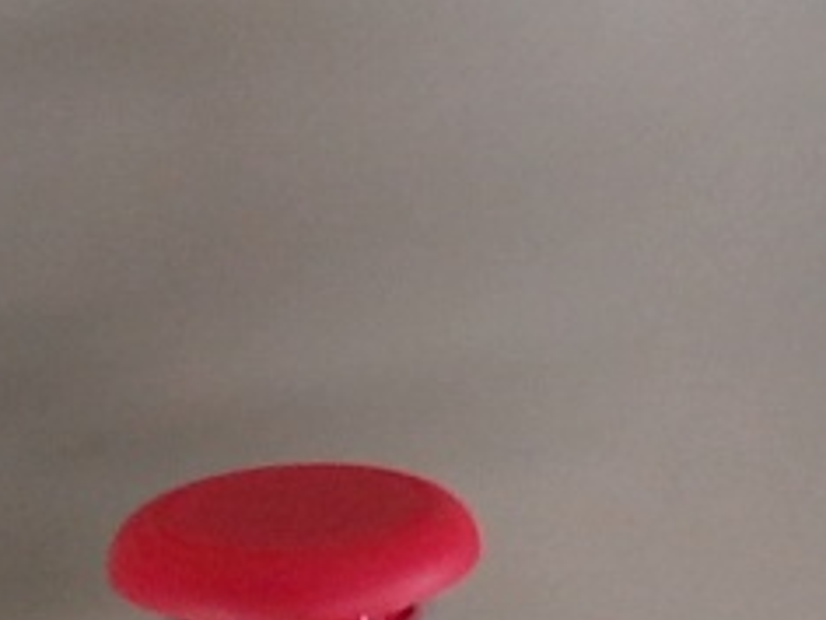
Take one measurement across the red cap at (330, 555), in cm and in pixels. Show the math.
Physical size: about 3.8 cm
Endpoints: (110, 555), (477, 555)
Apparent size = 477 - 110 = 367 px
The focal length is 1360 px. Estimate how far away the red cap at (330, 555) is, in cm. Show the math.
Depth = focal length * physical size / apparent size = 1360 * 3.8 / 367 = 14.1 cm
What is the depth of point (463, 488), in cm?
34.2
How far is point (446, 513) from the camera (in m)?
0.147
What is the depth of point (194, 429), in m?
0.333
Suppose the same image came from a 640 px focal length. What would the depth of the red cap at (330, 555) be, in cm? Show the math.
Depth = focal length * physical size / apparent size = 640 * 3.8 / 367 = 6.6 cm
